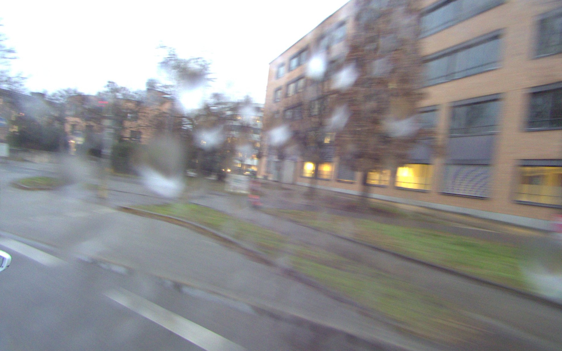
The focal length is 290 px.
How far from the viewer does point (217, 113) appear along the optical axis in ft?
69.2

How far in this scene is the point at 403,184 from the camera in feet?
69.8

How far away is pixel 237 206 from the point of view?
36.8ft

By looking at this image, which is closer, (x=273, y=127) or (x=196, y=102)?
(x=196, y=102)

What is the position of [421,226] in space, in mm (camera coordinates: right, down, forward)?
(5412, 1623, 11255)

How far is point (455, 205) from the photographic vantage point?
1747 centimetres

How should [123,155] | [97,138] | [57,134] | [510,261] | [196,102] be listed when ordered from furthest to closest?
[57,134], [97,138], [123,155], [196,102], [510,261]

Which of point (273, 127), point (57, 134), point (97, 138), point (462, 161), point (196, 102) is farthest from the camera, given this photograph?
point (57, 134)

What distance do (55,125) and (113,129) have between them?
67.5 feet

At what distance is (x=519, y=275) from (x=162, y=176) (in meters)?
13.9

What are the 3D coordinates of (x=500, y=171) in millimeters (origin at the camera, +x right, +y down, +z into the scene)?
(11624, -594, 15391)

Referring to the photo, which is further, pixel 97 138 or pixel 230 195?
pixel 97 138

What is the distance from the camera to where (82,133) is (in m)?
25.9

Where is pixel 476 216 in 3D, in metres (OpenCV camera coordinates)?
(10.95, 1.77, 16.31)

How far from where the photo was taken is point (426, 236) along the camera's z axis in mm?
8878

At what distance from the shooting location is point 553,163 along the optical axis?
13.4 metres

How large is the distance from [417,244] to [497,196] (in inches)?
450

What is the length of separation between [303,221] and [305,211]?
3061 mm

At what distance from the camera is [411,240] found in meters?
7.69

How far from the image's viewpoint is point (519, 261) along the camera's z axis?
6.72 m

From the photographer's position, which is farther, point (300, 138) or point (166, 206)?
point (300, 138)

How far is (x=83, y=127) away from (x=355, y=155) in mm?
24695

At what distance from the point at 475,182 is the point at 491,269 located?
12953 mm
